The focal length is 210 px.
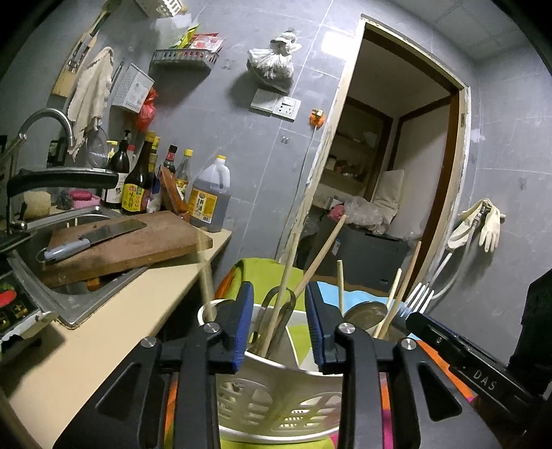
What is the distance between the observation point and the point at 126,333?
18.8 centimetres

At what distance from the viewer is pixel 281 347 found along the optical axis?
0.147 metres

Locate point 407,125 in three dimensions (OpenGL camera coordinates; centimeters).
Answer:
(124.5, 103.3, -155.6)

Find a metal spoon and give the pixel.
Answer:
(365,311)

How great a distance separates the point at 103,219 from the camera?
44.7cm

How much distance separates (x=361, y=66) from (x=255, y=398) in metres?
2.163

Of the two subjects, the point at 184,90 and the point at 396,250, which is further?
the point at 396,250

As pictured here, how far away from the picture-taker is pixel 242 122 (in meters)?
0.689

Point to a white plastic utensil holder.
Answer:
(276, 397)

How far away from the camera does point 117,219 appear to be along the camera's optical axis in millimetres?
442

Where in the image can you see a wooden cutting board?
(138, 248)

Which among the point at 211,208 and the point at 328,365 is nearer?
the point at 328,365

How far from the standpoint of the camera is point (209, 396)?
0.046 m

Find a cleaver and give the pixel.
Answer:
(92, 238)

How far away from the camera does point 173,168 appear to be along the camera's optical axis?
0.687 meters

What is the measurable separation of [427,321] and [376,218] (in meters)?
1.250

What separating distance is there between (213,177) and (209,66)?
460 mm

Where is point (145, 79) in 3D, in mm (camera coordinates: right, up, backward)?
(-461, 538, -486)

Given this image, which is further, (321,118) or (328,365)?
(321,118)

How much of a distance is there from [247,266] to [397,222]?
1427 millimetres

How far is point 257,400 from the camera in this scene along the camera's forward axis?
0.109 m

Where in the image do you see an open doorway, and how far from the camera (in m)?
[397,173], 1.530 m

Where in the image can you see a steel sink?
(69, 304)
